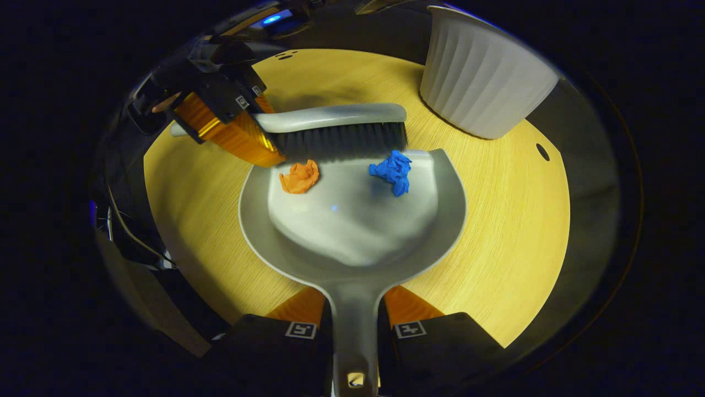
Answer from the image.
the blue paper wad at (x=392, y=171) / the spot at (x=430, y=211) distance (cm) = 6
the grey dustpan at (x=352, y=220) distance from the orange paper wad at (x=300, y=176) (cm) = 7
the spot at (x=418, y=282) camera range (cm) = 16
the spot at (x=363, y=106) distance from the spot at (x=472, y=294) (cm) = 26
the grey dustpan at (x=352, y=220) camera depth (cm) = 17
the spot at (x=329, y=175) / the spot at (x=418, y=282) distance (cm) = 16
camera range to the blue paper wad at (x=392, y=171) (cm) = 17
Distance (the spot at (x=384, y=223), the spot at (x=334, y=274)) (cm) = 7
